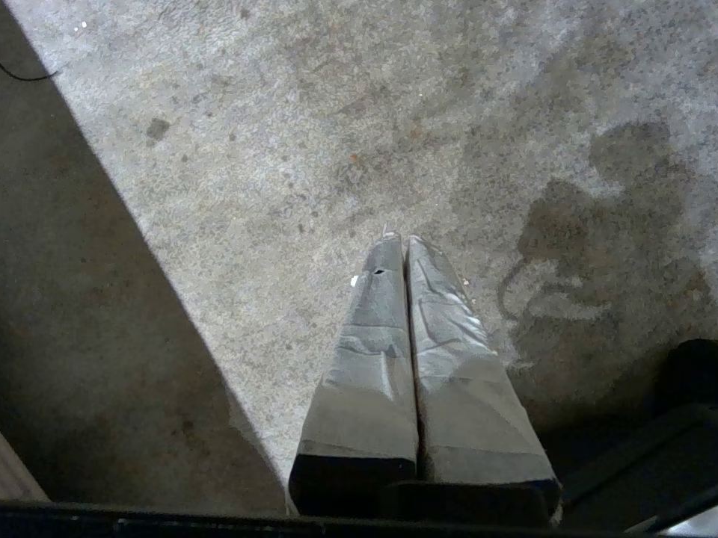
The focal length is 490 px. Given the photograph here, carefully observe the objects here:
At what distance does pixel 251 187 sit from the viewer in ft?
1.609

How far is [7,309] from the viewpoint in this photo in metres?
0.532

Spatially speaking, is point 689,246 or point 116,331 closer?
point 689,246

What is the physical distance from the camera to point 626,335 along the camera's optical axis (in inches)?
20.13

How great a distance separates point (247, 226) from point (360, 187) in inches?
4.80

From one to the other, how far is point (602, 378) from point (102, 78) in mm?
600

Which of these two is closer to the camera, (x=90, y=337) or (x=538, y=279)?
(x=538, y=279)

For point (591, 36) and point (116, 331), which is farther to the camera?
point (116, 331)

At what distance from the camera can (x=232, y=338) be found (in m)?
0.528

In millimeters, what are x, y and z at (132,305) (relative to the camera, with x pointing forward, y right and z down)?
(525, -248, 40)

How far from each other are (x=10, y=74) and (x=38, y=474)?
0.458 metres

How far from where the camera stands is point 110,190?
0.497 m

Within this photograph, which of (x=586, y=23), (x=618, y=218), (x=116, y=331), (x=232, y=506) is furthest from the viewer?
(x=232, y=506)

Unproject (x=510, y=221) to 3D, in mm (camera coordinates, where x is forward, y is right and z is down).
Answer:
(488, 151, -48)

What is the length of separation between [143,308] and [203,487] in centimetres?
23.0

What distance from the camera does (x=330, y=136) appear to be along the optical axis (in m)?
0.476

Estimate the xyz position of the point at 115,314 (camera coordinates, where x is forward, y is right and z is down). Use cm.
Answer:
(52.8, -26.8, 5.0)

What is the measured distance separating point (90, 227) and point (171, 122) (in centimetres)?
14.3

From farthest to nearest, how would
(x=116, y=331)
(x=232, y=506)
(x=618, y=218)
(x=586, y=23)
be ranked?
(x=232, y=506) → (x=116, y=331) → (x=618, y=218) → (x=586, y=23)

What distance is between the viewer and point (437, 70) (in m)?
0.458

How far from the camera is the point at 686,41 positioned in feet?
1.456

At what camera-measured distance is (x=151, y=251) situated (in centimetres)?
51.0

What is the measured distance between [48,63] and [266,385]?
392mm
